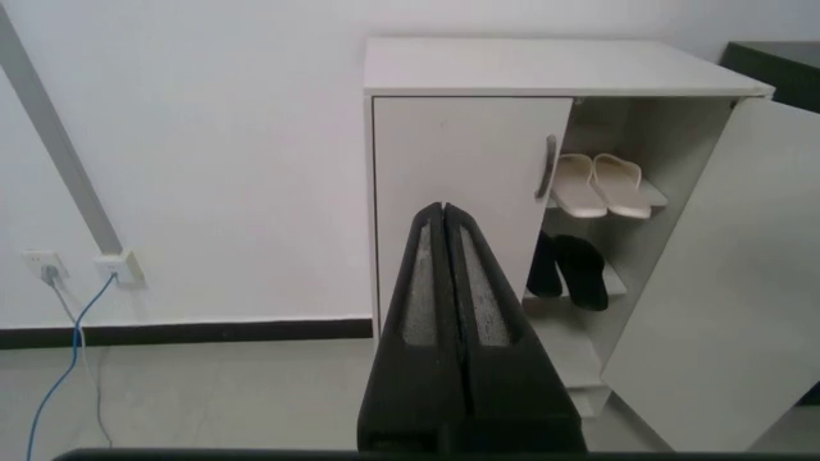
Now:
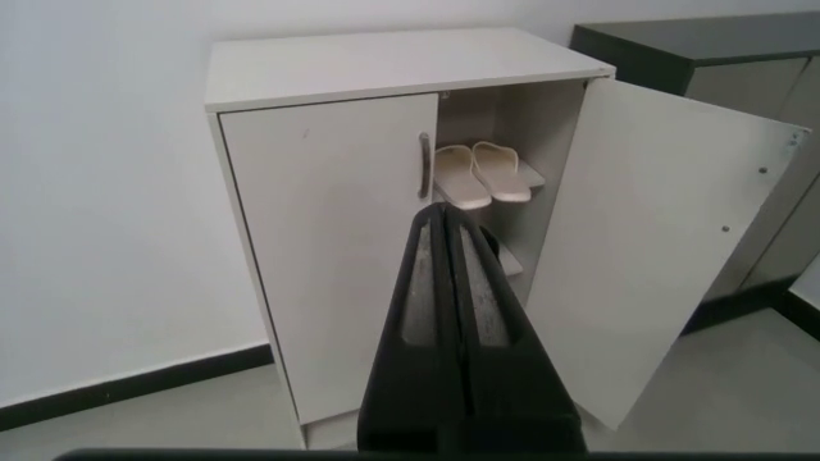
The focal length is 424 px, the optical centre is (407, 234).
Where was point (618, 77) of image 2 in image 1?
[775, 98]
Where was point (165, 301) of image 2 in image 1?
[285, 262]
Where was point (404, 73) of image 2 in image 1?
[542, 77]
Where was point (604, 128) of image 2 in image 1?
[748, 152]
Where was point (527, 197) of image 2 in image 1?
[646, 215]
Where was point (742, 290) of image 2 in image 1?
out of view
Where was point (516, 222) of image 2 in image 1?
[627, 240]
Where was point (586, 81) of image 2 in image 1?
[735, 100]
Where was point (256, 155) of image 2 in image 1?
[398, 138]
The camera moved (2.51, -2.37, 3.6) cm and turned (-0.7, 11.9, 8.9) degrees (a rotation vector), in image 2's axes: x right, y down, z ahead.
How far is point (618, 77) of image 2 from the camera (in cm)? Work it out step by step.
In image 1: (775, 98)
Lens distortion: small
Without the rotation = (775, 98) rotated by (0.7, -11.9, -8.9) degrees = (623, 69)
Disparity in y = 69 - 77 = -8 px, too small to triangulate
Estimated depth ≈ 65.1 cm
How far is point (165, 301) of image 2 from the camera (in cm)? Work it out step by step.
In image 1: (285, 262)
Lens distortion: small
Without the rotation = (285, 262) rotated by (0.7, -11.9, -8.9) degrees = (189, 286)
Disparity in x = 189 - 165 = 24 px
Pixels from centre = 189 - 407 = -218 px
Depth = (focal length · move right - pixels from centre · move ahead) / disparity = (424 · 2.51 - (-218) · 3.6) / 24 = (1064.24 - (-784.8)) / 24 = 1849.04 / 24 = 77.0 cm
